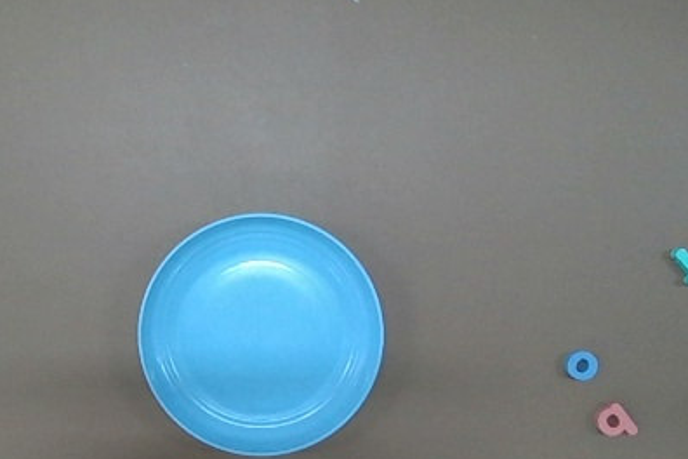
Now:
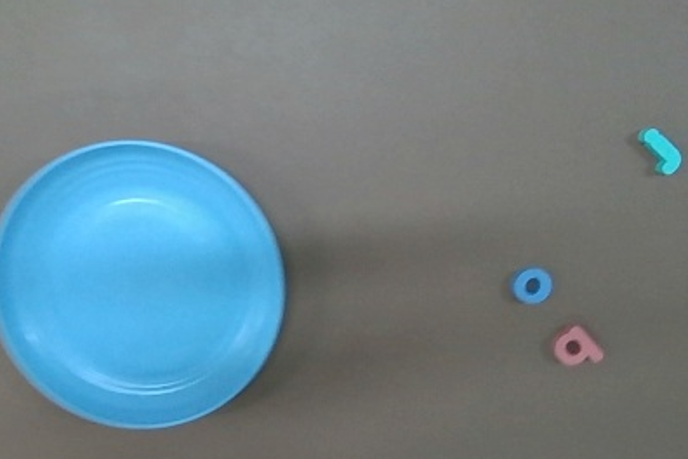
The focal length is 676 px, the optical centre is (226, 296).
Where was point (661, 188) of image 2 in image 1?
[687, 297]
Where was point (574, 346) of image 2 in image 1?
[613, 420]
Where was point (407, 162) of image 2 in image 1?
[487, 255]
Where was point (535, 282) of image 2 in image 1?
[585, 363]
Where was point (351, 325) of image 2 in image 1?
[430, 385]
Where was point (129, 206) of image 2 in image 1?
[260, 266]
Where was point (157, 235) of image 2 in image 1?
[279, 293]
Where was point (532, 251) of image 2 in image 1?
[583, 337]
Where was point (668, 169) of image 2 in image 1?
out of view
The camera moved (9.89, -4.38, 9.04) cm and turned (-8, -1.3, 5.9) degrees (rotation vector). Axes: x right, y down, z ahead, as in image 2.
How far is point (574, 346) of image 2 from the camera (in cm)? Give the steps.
In image 1: (613, 420)
Lens distortion: small
With the camera's turn undone = (613, 420) rotated by (8, 1.3, -5.9) degrees = (635, 284)
Shift in y = 284 - 346 = -62 px
Pixels from centre = 284 - 296 = -12 px
Depth = (focal length * move down - pixels from centre * move ahead) / shift = (676 * (-4.38) - (-12) * 9.04) / (-62) = (-2960.88 - (-108.48)) / (-62) = -2852.4 / (-62) = 46.0 cm
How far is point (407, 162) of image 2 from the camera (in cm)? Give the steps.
In image 1: (487, 255)
Lens distortion: small
With the camera's turn undone = (487, 255) rotated by (8, 1.3, -5.9) degrees = (500, 130)
Shift in x = 500 - 407 = 93 px
Pixels from centre = 500 - 226 = 274 px
Depth = (focal length * move right - pixels from centre * move ahead) / shift = (676 * 9.89 - 274 * 9.04) / 93 = (6685.64 - 2476.96) / 93 = 4208.68 / 93 = 45.3 cm
